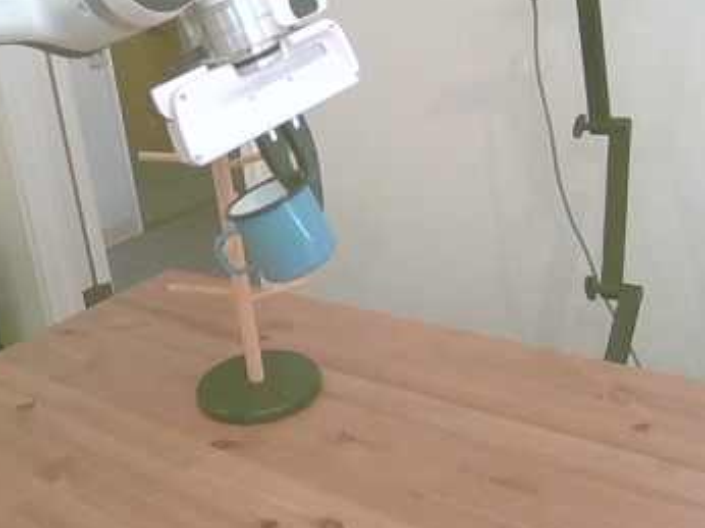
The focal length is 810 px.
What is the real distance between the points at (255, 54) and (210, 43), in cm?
4.1
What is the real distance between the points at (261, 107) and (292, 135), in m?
0.04
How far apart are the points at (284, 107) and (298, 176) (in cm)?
6.8
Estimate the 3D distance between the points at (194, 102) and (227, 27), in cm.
7.2
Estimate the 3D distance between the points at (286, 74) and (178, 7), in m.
0.14
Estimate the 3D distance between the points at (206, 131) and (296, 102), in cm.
9.5
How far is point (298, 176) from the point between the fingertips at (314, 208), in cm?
4.2
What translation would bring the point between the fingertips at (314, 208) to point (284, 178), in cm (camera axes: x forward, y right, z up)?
-1.6, -3.0, 3.0
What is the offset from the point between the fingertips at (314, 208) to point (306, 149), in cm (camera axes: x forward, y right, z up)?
-1.9, -0.8, 5.7
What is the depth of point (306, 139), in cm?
77.6
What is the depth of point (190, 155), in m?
0.72
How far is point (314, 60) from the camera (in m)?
0.77
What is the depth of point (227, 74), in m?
0.73
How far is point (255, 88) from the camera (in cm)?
74.2
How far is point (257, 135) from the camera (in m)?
0.76
